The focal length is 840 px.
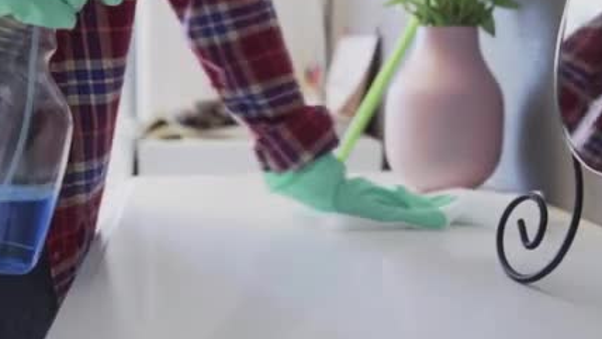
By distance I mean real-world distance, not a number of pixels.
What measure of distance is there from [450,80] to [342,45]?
3.28 feet

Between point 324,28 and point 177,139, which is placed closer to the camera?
point 177,139

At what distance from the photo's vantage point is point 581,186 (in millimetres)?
621

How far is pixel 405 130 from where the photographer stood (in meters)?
1.03

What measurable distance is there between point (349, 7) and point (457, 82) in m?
1.11

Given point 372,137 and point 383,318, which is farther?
point 372,137

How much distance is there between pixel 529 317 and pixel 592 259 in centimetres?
20

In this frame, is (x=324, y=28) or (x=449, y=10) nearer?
(x=449, y=10)

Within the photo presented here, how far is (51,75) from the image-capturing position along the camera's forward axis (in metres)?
0.69

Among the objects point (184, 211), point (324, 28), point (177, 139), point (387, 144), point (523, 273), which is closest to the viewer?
point (523, 273)

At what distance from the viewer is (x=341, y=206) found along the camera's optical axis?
0.87 meters

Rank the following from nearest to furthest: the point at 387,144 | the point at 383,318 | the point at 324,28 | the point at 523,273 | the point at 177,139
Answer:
the point at 383,318 < the point at 523,273 < the point at 387,144 < the point at 177,139 < the point at 324,28

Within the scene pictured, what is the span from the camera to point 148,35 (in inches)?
81.1

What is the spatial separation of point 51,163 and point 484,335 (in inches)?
12.7

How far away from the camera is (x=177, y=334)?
1.62 ft

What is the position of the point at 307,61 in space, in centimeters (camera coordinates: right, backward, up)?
(2, -221, 29)

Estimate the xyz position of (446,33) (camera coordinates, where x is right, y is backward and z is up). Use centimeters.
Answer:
(18, -102, 17)

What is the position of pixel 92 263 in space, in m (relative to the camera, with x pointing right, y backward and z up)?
(-0.16, -0.66, -0.07)

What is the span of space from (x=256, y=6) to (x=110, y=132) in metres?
0.21

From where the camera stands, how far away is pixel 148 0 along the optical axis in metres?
2.06

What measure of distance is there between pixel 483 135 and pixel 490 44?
0.69 ft

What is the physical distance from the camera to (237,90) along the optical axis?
0.86m

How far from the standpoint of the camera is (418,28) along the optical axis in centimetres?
109
